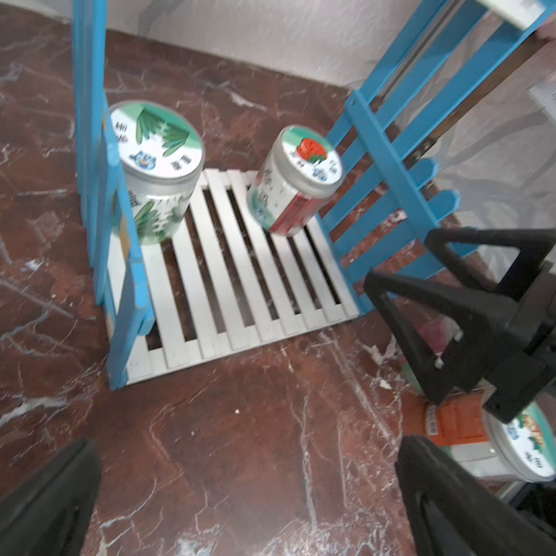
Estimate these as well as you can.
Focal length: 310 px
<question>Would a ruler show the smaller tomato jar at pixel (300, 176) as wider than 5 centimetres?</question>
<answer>Yes.</answer>
